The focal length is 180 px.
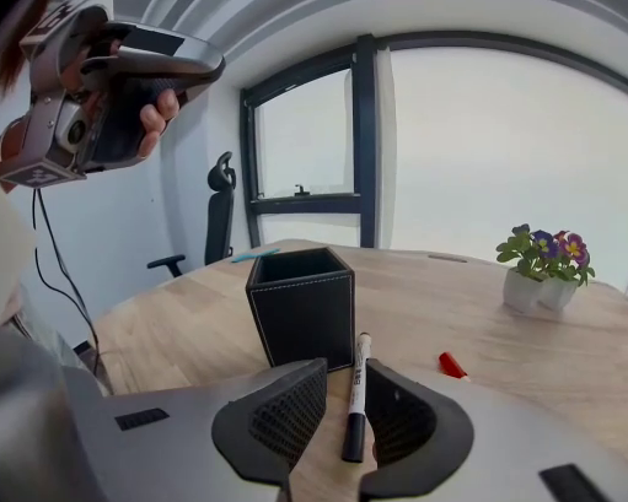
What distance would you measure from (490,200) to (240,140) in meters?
1.550

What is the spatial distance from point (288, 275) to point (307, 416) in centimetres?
15.9

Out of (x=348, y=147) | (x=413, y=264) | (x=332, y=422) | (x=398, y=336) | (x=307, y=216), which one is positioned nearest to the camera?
(x=332, y=422)

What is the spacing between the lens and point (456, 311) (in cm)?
23.8

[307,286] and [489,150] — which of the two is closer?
[307,286]

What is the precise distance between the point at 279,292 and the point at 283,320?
0.086 feet

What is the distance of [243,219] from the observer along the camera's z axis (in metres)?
1.373

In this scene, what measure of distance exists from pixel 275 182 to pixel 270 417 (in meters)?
1.359

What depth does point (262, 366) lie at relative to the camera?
0.192 m

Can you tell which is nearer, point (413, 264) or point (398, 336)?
point (398, 336)

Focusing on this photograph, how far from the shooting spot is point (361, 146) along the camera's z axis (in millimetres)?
793

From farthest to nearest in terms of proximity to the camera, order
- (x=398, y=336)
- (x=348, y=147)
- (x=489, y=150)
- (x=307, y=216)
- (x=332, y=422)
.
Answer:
(x=307, y=216)
(x=348, y=147)
(x=489, y=150)
(x=398, y=336)
(x=332, y=422)

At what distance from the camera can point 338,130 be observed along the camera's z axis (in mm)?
928

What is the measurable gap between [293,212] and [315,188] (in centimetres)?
20.8

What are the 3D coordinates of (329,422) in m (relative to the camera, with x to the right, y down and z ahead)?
(0.009, 0.148, 0.121)

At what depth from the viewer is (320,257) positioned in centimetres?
22.1

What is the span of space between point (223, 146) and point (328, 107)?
724 mm

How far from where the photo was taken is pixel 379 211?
87.9 centimetres

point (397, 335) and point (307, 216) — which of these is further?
point (307, 216)

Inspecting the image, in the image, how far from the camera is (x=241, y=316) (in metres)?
0.298

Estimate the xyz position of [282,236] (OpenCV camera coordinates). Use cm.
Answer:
(-22.7, -10.6, 132.4)

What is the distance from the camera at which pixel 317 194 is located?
107.9cm

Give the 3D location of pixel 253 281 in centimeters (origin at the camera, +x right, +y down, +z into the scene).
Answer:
(-4.8, 2.4, 14.6)
